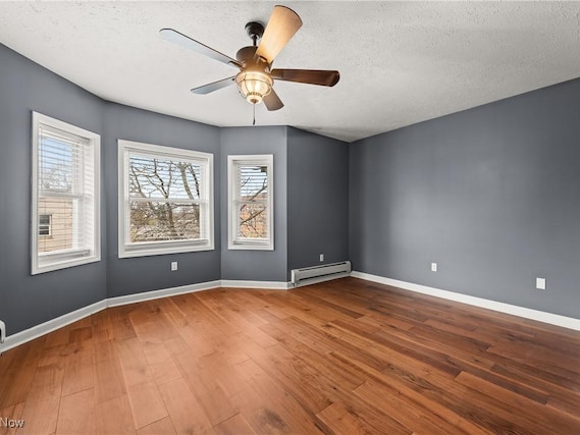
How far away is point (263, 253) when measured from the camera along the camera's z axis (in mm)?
4085

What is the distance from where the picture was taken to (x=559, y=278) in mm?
2673

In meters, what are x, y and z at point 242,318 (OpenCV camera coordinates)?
(-0.53, 1.13, 2.87)

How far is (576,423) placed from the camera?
4.59 ft

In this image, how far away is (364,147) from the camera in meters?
4.65

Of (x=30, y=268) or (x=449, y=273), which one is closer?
(x=30, y=268)

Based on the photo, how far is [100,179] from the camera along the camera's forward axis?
123 inches

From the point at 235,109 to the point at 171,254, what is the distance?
7.24ft

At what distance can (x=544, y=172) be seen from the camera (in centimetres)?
277

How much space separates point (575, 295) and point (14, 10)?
5.38 meters

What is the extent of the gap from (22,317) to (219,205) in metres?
2.43

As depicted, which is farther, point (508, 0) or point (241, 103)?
point (241, 103)

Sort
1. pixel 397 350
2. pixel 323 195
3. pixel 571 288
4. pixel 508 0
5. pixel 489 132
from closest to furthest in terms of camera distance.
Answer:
pixel 508 0 < pixel 397 350 < pixel 571 288 < pixel 489 132 < pixel 323 195

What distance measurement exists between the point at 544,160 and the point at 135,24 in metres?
4.11

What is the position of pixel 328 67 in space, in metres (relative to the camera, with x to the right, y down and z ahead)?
(0.37, -1.41, 2.40)

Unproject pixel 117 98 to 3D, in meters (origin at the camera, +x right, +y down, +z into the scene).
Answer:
(-2.08, -1.44, 3.13)

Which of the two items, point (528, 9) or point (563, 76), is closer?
point (528, 9)

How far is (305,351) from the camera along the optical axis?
2.16 metres

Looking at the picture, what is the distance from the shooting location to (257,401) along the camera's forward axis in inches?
62.5

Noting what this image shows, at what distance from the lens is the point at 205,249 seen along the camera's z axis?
3960mm

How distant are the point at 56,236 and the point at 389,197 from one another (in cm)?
446

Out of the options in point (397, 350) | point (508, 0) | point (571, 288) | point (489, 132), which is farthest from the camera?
point (489, 132)

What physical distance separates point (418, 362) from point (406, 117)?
314 centimetres
